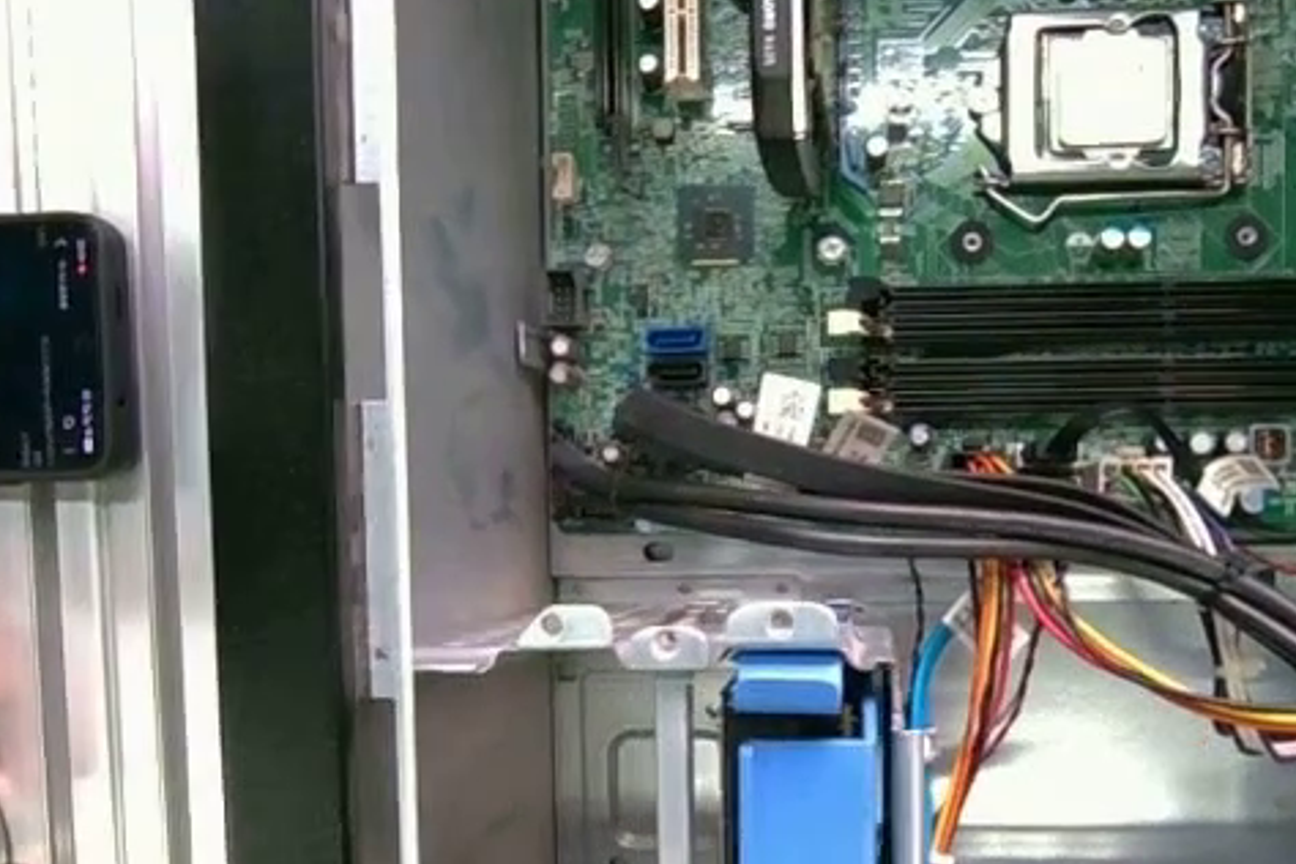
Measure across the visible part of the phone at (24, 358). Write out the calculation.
Real span ≈ 7.9 cm
Endpoints: (19, 215), (29, 478)
Span in pixels = √((29 − 19)² + (478 − 215)²) = 263 px
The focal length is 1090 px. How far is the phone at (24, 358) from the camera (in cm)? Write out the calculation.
Depth = focal length × real span / span in pixels = 1090 × 7.9 / 263 = 32.7 cm
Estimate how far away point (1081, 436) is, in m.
0.27
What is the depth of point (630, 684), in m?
0.33
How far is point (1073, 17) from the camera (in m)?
0.29
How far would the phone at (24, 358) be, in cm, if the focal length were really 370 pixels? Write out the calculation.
Depth = focal length × real span / span in pixels = 370 × 7.9 / 263 = 11.1 cm
